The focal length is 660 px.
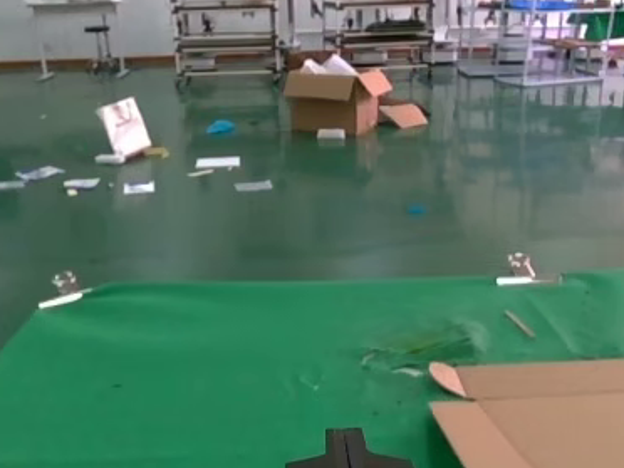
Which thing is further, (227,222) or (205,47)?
(205,47)

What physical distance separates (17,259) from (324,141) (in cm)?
196.6

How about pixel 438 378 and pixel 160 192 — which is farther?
pixel 160 192

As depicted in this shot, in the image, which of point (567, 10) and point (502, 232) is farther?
point (567, 10)

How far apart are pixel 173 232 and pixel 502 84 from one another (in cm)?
346.2

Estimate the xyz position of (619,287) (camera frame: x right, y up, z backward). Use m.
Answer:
(0.371, -0.064, -0.787)

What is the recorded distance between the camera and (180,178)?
3345 millimetres

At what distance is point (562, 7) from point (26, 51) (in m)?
4.510

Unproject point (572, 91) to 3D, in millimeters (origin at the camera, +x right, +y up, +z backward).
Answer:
(1975, 1080, -4902)

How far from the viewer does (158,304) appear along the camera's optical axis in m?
0.782

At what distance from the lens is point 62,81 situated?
543.8cm

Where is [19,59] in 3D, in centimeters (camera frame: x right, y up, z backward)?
(-258.2, 154.2, -576.2)

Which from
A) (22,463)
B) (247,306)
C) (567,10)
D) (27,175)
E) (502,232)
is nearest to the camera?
(22,463)

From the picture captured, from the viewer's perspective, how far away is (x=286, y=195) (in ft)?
10.183

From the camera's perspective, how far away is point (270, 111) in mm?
4637

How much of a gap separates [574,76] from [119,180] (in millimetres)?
3822

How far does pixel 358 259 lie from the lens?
2.471 meters

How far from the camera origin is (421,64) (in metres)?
5.633

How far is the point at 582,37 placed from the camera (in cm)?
541.3

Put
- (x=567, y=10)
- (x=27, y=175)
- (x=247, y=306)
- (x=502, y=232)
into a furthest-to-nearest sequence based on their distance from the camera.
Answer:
(x=567, y=10) > (x=27, y=175) > (x=502, y=232) > (x=247, y=306)

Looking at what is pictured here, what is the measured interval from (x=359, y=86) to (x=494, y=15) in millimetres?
2157

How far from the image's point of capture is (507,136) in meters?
3.917

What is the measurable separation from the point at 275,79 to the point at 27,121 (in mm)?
1946
